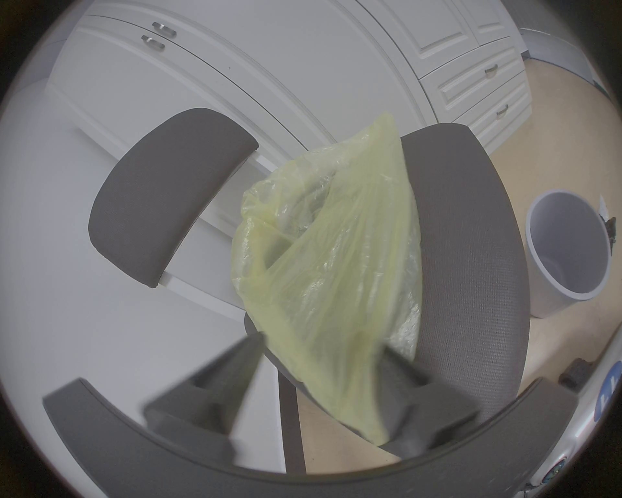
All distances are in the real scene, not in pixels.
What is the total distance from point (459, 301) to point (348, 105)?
491 mm

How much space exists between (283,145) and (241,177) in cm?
14.8

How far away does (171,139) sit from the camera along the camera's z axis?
0.23 meters

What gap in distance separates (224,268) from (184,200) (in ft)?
1.78

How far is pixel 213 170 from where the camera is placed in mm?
277

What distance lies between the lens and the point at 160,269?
0.23m

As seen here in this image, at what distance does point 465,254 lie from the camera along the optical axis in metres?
0.10

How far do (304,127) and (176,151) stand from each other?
12.18 inches

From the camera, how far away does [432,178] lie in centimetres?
15.0

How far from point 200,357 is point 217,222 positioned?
461 mm

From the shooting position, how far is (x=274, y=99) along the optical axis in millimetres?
325

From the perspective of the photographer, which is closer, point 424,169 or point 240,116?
point 424,169

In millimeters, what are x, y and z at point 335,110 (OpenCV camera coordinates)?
(64, -364, 358)

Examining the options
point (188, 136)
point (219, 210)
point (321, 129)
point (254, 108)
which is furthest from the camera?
point (219, 210)

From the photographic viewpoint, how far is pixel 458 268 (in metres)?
0.10

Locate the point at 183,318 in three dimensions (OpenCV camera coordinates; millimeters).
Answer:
(-437, 237, 464)

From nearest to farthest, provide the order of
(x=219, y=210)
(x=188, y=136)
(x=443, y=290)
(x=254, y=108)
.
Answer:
(x=443, y=290), (x=188, y=136), (x=254, y=108), (x=219, y=210)

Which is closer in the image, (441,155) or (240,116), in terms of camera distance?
(441,155)

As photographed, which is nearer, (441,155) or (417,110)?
(441,155)

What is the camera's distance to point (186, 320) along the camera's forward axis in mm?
467

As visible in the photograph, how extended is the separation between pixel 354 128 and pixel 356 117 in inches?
1.22

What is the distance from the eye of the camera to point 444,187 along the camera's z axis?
0.14m

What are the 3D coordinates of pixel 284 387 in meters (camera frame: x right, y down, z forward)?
(-0.110, 0.579, 0.575)
